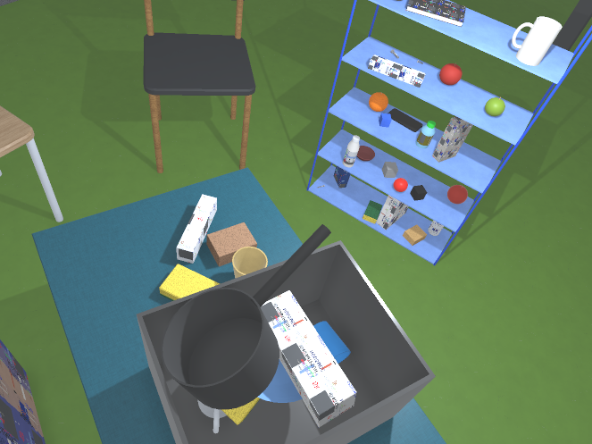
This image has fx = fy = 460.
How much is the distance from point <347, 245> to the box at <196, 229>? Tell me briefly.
41.0 inches
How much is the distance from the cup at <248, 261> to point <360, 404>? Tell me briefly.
15.3 inches
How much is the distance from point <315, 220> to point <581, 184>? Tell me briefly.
61.9 inches
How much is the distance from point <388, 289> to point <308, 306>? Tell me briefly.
36.5 inches
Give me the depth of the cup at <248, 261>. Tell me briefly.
Roughly 41.7 inches from the viewpoint.
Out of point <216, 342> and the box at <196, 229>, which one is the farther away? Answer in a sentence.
That would be the box at <196, 229>.
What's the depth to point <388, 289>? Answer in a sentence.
The camera is 74.8 inches from point <388, 289>.
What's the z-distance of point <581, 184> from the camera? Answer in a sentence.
Its depth is about 99.8 inches.
